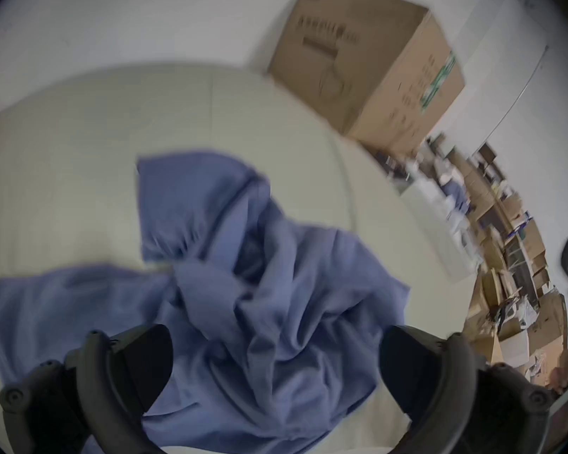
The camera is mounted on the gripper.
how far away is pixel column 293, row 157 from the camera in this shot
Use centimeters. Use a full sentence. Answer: The camera is separated from pixel column 293, row 157 by 37.0 cm.
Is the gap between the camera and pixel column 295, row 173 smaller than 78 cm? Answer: yes
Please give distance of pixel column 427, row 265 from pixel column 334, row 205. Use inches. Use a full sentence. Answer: Pixel column 427, row 265 and pixel column 334, row 205 sit about 11.0 in from each other.
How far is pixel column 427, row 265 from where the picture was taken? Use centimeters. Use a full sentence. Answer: Pixel column 427, row 265 lies at roughly 38.4 cm from the camera.
